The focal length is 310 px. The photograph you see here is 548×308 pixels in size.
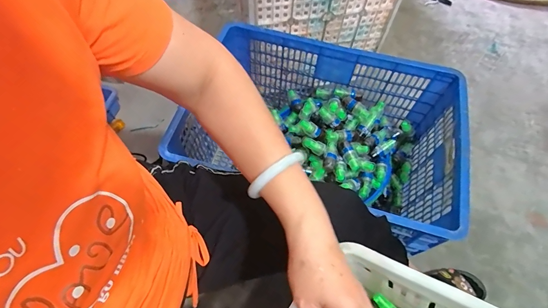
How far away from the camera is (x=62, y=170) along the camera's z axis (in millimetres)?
198

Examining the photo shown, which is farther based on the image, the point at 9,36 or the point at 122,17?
the point at 122,17

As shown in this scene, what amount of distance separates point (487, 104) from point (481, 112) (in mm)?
43

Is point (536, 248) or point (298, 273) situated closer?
point (298, 273)

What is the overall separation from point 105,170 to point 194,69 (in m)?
0.14

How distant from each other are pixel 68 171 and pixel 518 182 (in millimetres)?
1181

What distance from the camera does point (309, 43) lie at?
772 mm

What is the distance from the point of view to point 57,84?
0.19 metres

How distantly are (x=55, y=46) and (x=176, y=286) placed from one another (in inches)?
12.23

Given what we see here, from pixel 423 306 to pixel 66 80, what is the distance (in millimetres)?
436

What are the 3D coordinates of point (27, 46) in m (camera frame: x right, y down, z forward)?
(-0.143, -0.062, 0.178)

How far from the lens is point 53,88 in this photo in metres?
0.19

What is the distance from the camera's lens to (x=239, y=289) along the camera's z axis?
0.77 m

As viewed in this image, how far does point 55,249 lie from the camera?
200mm

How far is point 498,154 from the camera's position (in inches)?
39.40

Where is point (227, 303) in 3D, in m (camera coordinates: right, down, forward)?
(-0.114, 0.369, 0.760)

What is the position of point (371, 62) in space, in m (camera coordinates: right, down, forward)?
(0.244, -0.232, 0.783)

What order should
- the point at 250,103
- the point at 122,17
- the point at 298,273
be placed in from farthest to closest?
the point at 250,103 → the point at 298,273 → the point at 122,17

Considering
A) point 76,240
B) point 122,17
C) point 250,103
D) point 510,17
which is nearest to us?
point 76,240

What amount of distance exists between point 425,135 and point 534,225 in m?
0.42

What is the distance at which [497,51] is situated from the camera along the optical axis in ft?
4.08

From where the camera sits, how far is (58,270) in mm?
201

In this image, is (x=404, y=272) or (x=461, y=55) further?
(x=461, y=55)
